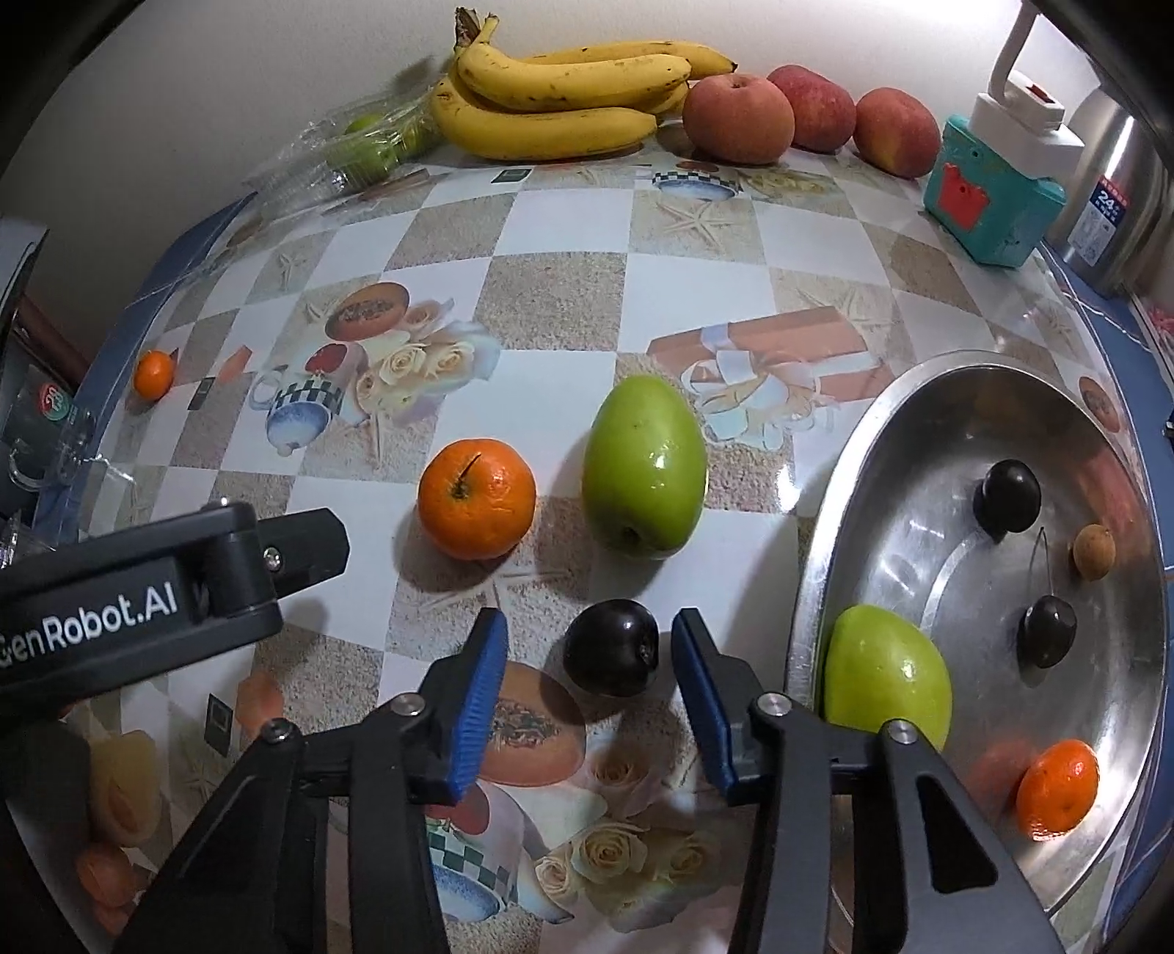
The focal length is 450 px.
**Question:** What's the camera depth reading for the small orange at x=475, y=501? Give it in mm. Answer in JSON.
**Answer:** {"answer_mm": 123}

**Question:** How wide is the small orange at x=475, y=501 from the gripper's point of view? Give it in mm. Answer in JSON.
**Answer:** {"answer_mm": 35}

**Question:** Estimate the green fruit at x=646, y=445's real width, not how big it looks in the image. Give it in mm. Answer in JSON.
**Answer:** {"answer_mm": 33}

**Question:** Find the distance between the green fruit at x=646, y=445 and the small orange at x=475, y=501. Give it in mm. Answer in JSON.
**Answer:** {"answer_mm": 49}

